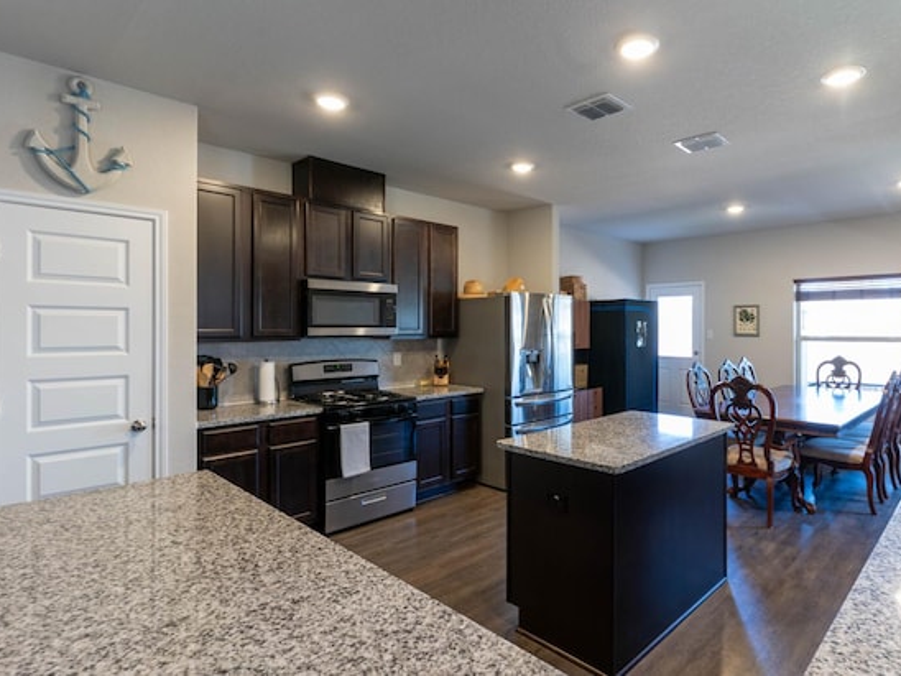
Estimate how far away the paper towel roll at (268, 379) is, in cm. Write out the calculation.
Opposite edges: (267, 360), (267, 404)
Actual size ≈ 31.0 cm
Size in the image = 404 - 360 = 44 px
Focal length ≈ 540 px
Distance = focal length * actual size / size in the image = 540 * 31.0 / 44 = 380.5 cm
